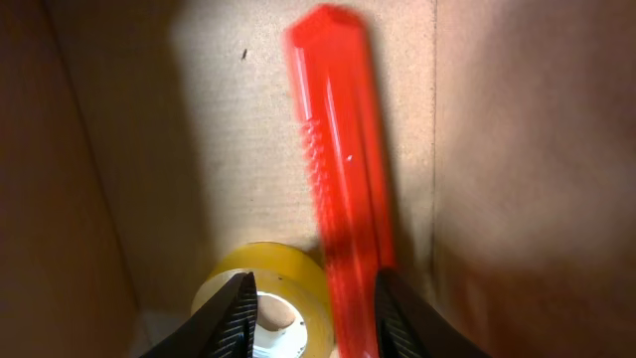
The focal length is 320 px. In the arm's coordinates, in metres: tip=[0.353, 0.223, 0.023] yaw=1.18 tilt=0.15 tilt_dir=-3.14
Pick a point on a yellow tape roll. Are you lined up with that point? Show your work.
Yellow tape roll: at (290, 277)
Where the gripper would land: (320, 242)
Offset right in the image ≈ -0.010 m
Offset up in the image ≈ -0.007 m
Image right, in the arm's axes = (cos(yaw), sin(yaw)) = (cos(1.18), sin(1.18)) = (0.381, 0.925)
Image up, in the arm's axes = (-sin(yaw), cos(yaw)) = (-0.925, 0.381)
Move = offset right * image right + offset up * image up = -0.010 * (0.381, 0.925) + (-0.007) * (-0.925, 0.381) = (0.003, -0.012) m
Target = tip + move = (0.353, 0.223) + (0.003, -0.012) = (0.356, 0.211) m
Distance to move = sqrt(0.003^2 + (-0.012)^2) = 0.012 m
Lined up (within 0.02 m)? 0.012 < 0.02, so yes
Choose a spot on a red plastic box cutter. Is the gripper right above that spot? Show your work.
Red plastic box cutter: at (328, 41)
Where the gripper would land: (320, 242)
Offset right in the image ≈ 0.003 m
Offset up in the image ≈ 0.072 m
Image right, in the arm's axes = (cos(yaw), sin(yaw)) = (cos(1.18), sin(1.18)) = (0.381, 0.925)
Image up, in the arm's axes = (-sin(yaw), cos(yaw)) = (-0.925, 0.381)
Move = offset right * image right + offset up * image up = 0.003 * (0.381, 0.925) + 0.072 * (-0.925, 0.381) = (-0.065, 0.030) m
Target = tip + move = (0.353, 0.223) + (-0.065, 0.030) = (0.288, 0.253) m
Distance to move = sqrt((-0.065)^2 + 0.030^2) = 0.072 m
Lined up (within 0.02 m)? 0.072 >= 0.02, so no
